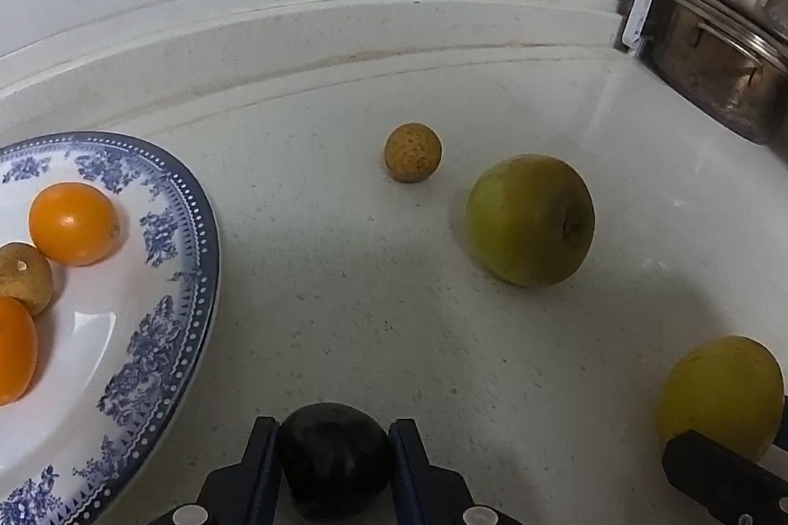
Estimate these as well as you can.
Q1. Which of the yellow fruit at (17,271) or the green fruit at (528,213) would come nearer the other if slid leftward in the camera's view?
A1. the green fruit

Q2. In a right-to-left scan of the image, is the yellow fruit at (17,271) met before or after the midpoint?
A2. after

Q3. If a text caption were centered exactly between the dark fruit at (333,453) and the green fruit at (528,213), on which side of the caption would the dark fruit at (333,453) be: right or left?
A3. left

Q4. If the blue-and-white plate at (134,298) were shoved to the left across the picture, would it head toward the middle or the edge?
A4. the edge

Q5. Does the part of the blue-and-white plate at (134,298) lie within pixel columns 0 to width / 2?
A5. yes

